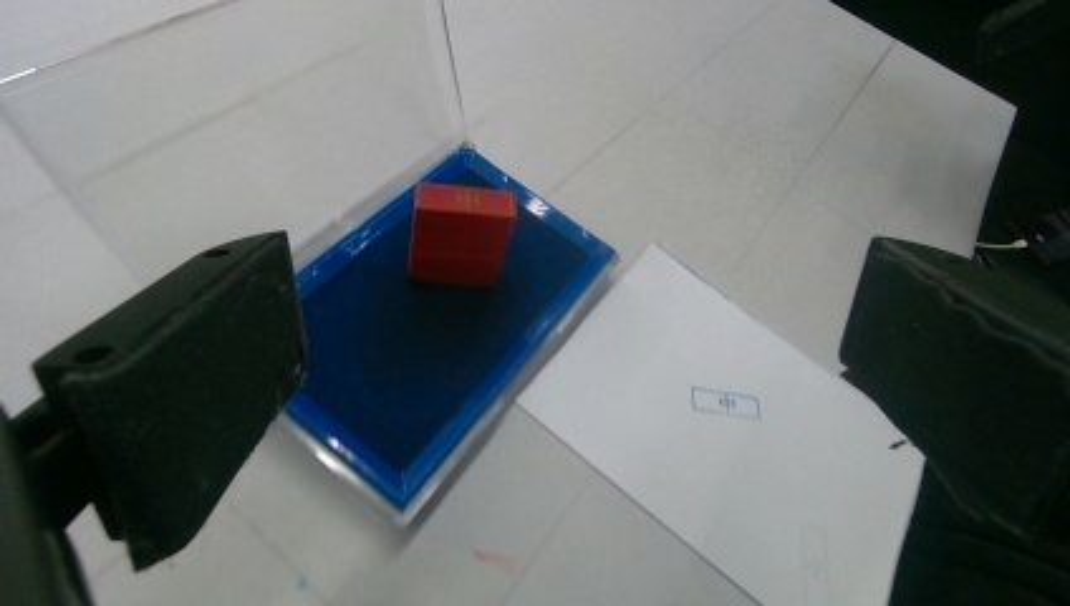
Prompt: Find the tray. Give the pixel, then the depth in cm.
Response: (382, 460), 16.7 cm

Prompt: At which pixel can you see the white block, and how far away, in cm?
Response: No white block visible

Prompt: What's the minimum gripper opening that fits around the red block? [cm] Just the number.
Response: 3.2

